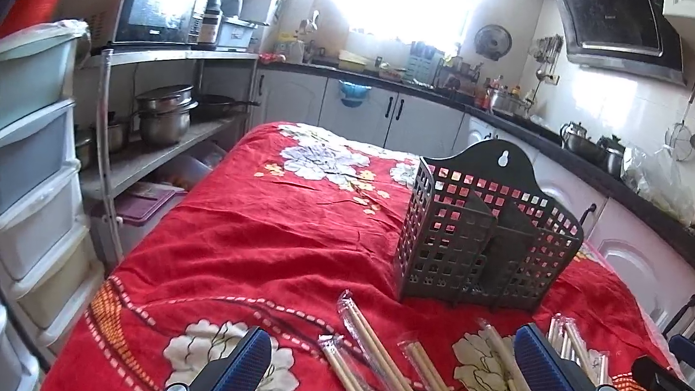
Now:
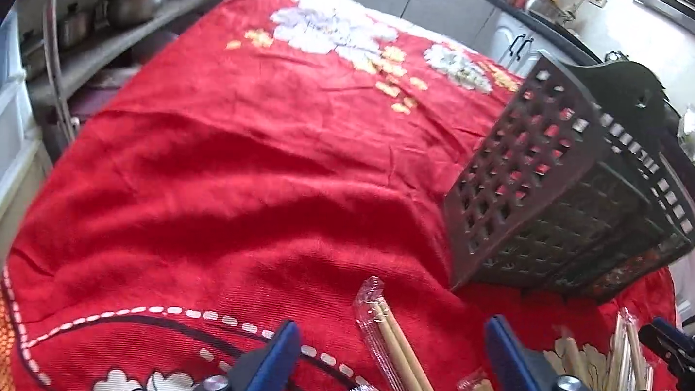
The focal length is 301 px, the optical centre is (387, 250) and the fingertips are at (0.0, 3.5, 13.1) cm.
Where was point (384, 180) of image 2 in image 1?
[354, 248]
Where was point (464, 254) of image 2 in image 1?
[400, 279]
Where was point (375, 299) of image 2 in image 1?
[348, 300]
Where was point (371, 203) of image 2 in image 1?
[346, 258]
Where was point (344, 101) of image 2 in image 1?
[332, 210]
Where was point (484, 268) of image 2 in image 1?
[410, 284]
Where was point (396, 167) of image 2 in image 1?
[361, 241]
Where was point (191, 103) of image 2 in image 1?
[241, 209]
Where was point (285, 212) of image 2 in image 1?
[300, 261]
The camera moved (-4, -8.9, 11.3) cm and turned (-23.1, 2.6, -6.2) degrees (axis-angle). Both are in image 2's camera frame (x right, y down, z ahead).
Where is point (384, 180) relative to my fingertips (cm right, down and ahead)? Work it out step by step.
Match in image 1: (354, 248)
Lens distortion: small
With the camera's turn undone = (354, 248) rotated by (23.1, -2.6, 6.2) degrees = (344, 114)
Parallax in y = 114 - 180 = -66 px
Pixels from centre = 114 - 250 = -136 px
Depth = (focal length · move down - pixels from centre · move ahead) / parallax = (301 · (-8.9) - (-136) · 11.3) / (-66) = (-2678.9 - (-1536.8)) / (-66) = -1142.1 / (-66) = 17.3 cm
Right of the camera = (x - centre x) · depth / focal length = (384 - 387) · 17.3 / 301 = -0.2 cm
Down from the camera = (y - centre y) · depth / focal length = (180 - 250) · 17.3 / 301 = -4.0 cm
From the fingertips = (right, down, depth) - fingertips = (-0.2, -4.0, 17.3) - (0.0, 3.5, 13.1) = (-0.2, -7.5, 4.2) cm
Between the fingers? no
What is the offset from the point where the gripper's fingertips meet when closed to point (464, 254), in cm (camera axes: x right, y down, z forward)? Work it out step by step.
Match in image 1: (400, 279)
Lens distortion: small
With the camera's turn undone = (400, 279) rotated by (23.1, -2.6, 6.2) degrees = (390, 155)
Parallax in y = 155 - 254 = -99 px
Pixels from centre = 155 - 250 = -95 px
Depth = (focal length · move down - pixels from centre · move ahead) / parallax = (301 · (-8.9) - (-95) · 11.3) / (-99) = (-2678.9 - (-1073.5)) / (-99) = -1605.4 / (-99) = 16.2 cm
Right of the camera = (x - centre x) · depth / focal length = (464 - 387) · 16.2 / 301 = 4.1 cm
Down from the camera = (y - centre y) · depth / focal length = (254 - 250) · 16.2 / 301 = 0.2 cm
From the fingertips = (right, down, depth) - fingertips = (4.1, 0.2, 16.2) - (0.0, 3.5, 13.1) = (4.1, -3.3, 3.1) cm
Between the fingers? no
